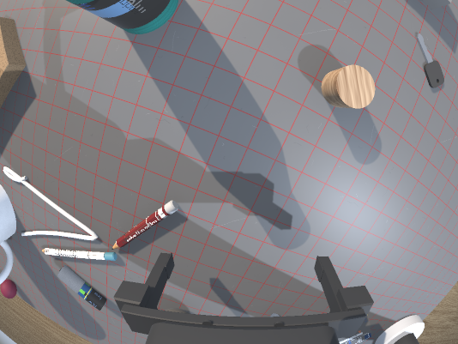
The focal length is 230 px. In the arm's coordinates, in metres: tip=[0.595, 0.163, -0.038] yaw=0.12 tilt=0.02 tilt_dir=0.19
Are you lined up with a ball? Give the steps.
Ball: pixel (11, 287)
Spot straight below the gripper: (244, 238)
Offset right in the picture ≈ -0.393 m
Offset up in the picture ≈ -0.124 m
Picture right, in the arm's axes = (cos(yaw), sin(yaw)) = (cos(0.12), sin(0.12)) = (0.993, 0.120)
Picture up, in the arm's axes = (-sin(yaw), cos(yaw)) = (-0.120, 0.993)
Move = offset right × picture right + offset up × picture up = -0.393 × (0.993, 0.120) + (-0.124) × (-0.120, 0.993) = (-0.375, -0.170) m
New position = tip + move = (0.595, 0.163) + (-0.375, -0.170) = (0.220, -0.007) m
Distance to move = √((-0.375)² + (-0.170)²) = 0.412 m
Lined up (within 0.02 m)? 0.412 ≥ 0.02, so no
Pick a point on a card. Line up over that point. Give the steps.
Card: pixel (359, 336)
Spot straight below the gripper: (244, 238)
Offset right in the picture ≈ 0.170 m
Offset up in the picture ≈ -0.182 m
Picture right, in the arm's axes = (cos(yaw), sin(yaw)) = (cos(0.12), sin(0.12)) = (0.993, 0.120)
Picture up, in the arm's axes = (-sin(yaw), cos(yaw)) = (-0.120, 0.993)
Move = offset right × picture right + offset up × picture up = 0.170 × (0.993, 0.120) + (-0.182) × (-0.120, 0.993) = (0.191, -0.160) m
New position = tip + move = (0.595, 0.163) + (0.191, -0.160) = (0.786, 0.003) m
Distance to move = √(0.191² + (-0.160)²) = 0.249 m
Already lined up (within 0.02 m)? 0.249 ≥ 0.02, so no
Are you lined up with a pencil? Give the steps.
Pencil: pixel (147, 224)
Spot straight below the gripper: (244, 238)
Offset right in the picture ≈ -0.078 m
Offset up in the picture ≈ 0.016 m
Picture right, in the arm's axes = (cos(yaw), sin(yaw)) = (cos(0.12), sin(0.12)) = (0.993, 0.120)
Picture up, in the arm's axes = (-sin(yaw), cos(yaw)) = (-0.120, 0.993)
Move = offset right × picture right + offset up × picture up = -0.078 × (0.993, 0.120) + 0.016 × (-0.120, 0.993) = (-0.079, 0.007) m
New position = tip + move = (0.595, 0.163) + (-0.079, 0.007) = (0.516, 0.170) m
Distance to move = √((-0.079)² + 0.007²) = 0.079 m
Lined up (within 0.02 m)? 0.079 ≥ 0.02, so no
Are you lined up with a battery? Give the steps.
Battery: pixel (81, 287)
Spot straight below the gripper: (244, 238)
Offset right in the picture ≈ -0.184 m
Offset up in the picture ≈ -0.071 m
Picture right, in the arm's axes = (cos(yaw), sin(yaw)) = (cos(0.12), sin(0.12)) = (0.993, 0.120)
Picture up, in the arm's axes = (-sin(yaw), cos(yaw)) = (-0.120, 0.993)
Move = offset right × picture right + offset up × picture up = -0.184 × (0.993, 0.120) + (-0.071) × (-0.120, 0.993) = (-0.174, -0.093) m
New position = tip + move = (0.595, 0.163) + (-0.174, -0.093) = (0.421, 0.070) m
Distance to move = √((-0.174)² + (-0.093)²) = 0.197 m
Lined up (within 0.02 m)? 0.197 ≥ 0.02, so no
